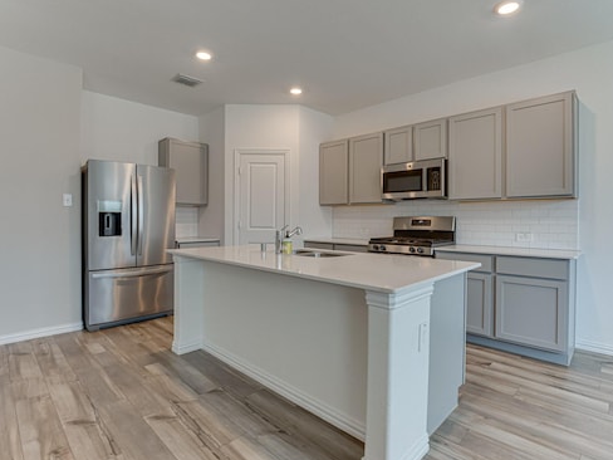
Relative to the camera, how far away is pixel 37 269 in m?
3.28

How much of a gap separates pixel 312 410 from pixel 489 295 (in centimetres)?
195

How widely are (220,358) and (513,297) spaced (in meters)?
2.50

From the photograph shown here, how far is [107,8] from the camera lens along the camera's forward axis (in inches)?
96.3

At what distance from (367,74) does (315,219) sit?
6.67ft

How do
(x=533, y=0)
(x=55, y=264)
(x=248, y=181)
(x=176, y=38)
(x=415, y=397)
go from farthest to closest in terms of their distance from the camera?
(x=248, y=181), (x=55, y=264), (x=176, y=38), (x=533, y=0), (x=415, y=397)

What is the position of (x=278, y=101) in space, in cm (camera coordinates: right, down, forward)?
(-37, -168, 443)

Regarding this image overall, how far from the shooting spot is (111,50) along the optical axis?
10.1ft

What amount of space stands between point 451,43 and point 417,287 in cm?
246

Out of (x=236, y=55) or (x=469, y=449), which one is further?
(x=236, y=55)

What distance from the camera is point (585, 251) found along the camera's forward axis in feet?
10.3

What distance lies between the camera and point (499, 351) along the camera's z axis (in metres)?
3.13

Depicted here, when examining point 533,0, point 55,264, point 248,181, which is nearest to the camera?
point 533,0

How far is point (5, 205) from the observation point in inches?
122

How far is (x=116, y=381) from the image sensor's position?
95.3 inches

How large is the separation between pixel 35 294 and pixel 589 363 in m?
4.91

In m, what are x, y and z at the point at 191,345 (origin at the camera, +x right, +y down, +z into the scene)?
(-0.99, 0.99, 2.98)

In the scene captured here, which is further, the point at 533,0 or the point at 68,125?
the point at 68,125

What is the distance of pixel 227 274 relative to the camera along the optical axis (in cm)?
275

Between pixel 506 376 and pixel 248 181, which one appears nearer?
pixel 506 376

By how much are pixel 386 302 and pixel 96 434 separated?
5.55ft

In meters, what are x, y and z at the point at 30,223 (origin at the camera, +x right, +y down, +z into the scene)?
(-2.62, -0.07, 3.23)

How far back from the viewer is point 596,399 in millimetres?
2278
